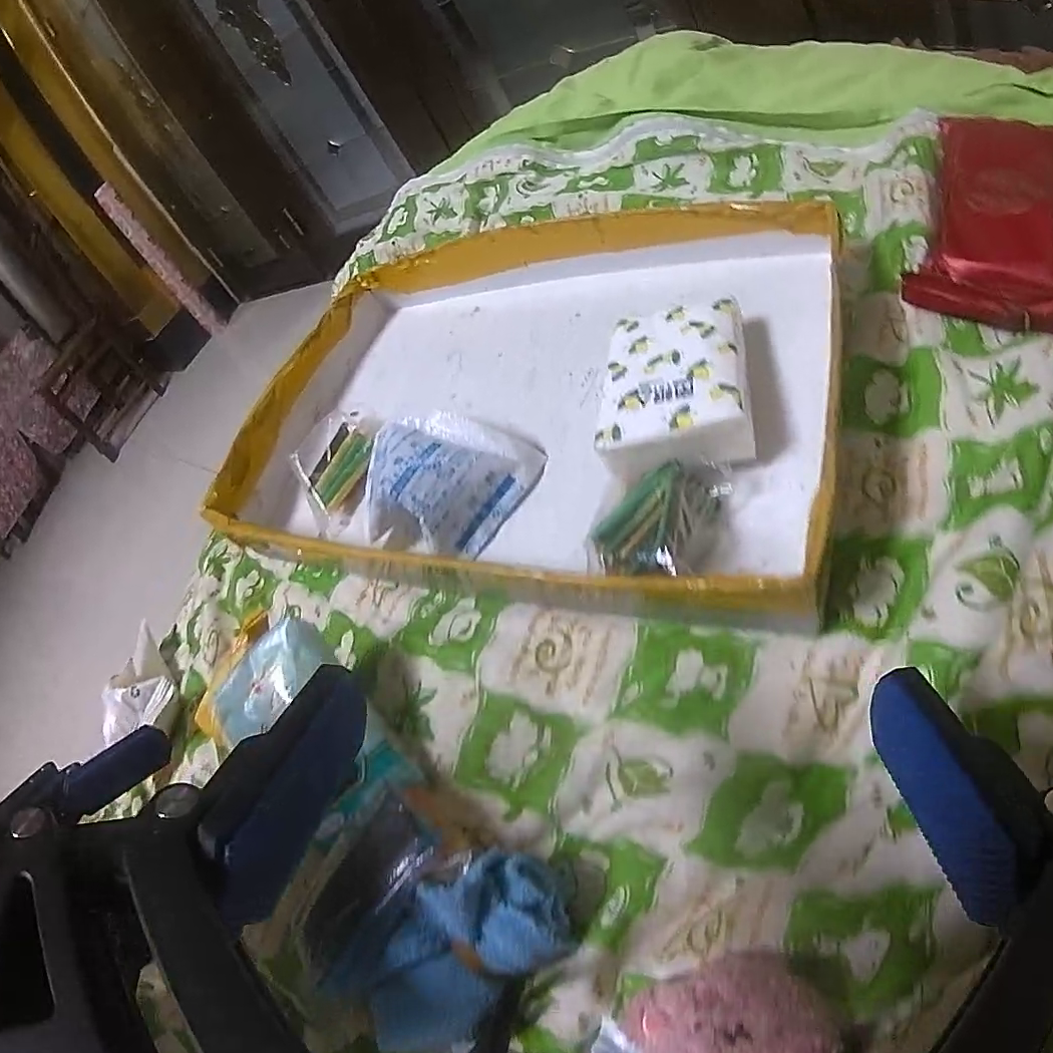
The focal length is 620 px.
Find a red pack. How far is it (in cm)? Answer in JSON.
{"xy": [999, 222], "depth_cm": 20.8}
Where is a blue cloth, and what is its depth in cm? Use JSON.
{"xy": [477, 934], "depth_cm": 13.4}
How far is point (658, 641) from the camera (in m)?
0.19
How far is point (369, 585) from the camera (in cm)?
25.7
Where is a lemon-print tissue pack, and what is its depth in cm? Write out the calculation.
Pixel: (683, 387)
Edge pixels: (600, 395), (746, 380)
Size in pixels = √((746 - 600)² + (395 - 380)²) = 147 px
Physical size ≈ 5.4 cm
Distance from the camera = focal length · physical size / size in pixels = 620 · 5.4 / 147 = 22.8 cm
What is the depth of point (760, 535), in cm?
20.3
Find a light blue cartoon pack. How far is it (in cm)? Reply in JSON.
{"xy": [272, 688], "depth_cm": 18.8}
